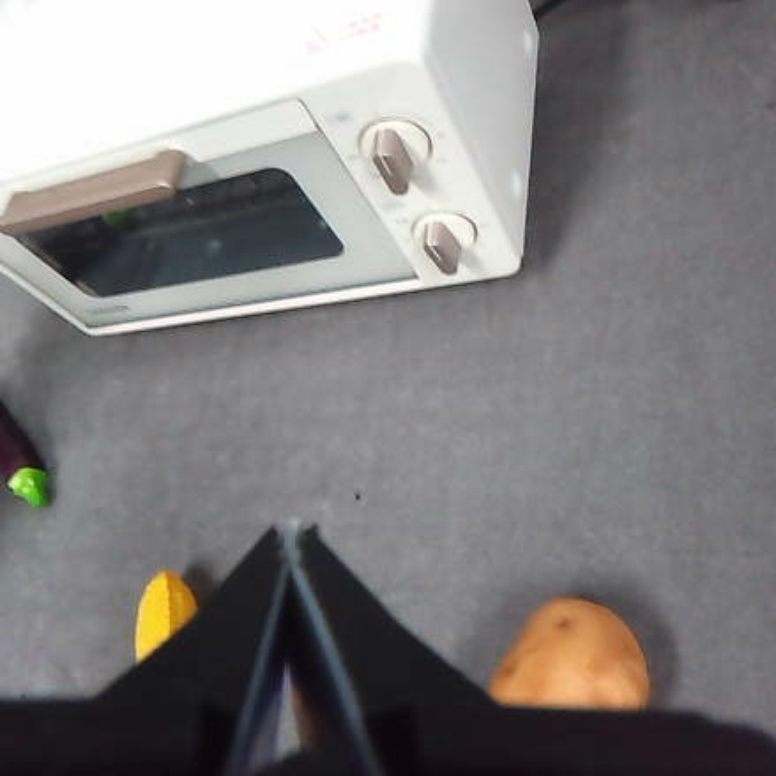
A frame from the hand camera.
1. How far ahead along the tool axis is the potato @ (x=571, y=654) from the TCP, in cm?
17.1 centimetres
2. which direction should the robot hand go, and how much, to face the potato @ (x=571, y=654) straight on
In cm, please.
Right 12.2 centimetres / down 16.4 centimetres
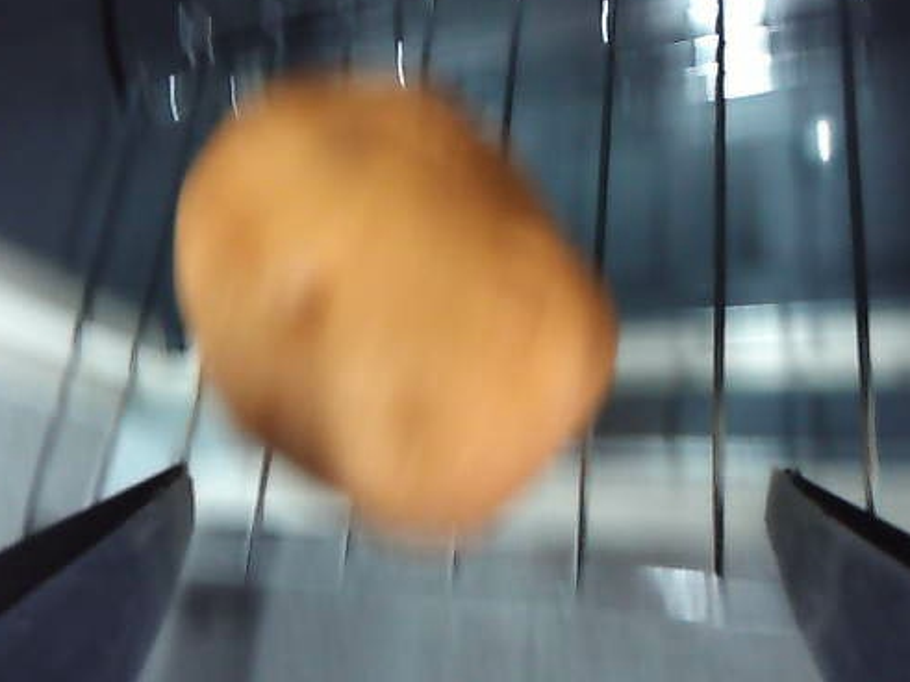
3. which direction should the robot hand go, and how much, to face the potato @ (x=391, y=301) straight on
In cm, please.
Left 1.3 centimetres / up 3.9 centimetres
